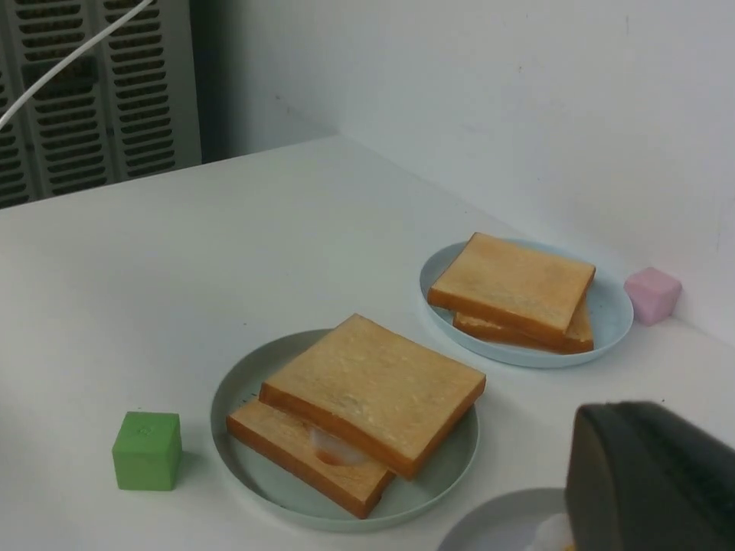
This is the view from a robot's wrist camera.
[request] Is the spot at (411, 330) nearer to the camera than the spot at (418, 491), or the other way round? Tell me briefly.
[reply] The spot at (418, 491), by the look of it.
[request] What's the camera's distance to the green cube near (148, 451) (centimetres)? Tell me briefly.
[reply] Roughly 42.3 centimeters.
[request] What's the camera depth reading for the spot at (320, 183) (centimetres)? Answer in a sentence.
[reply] I'd say 84.5 centimeters.
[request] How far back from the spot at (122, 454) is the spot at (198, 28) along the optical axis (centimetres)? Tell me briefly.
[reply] by 81.3 centimeters
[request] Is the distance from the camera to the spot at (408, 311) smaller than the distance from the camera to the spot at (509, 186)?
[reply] Yep.
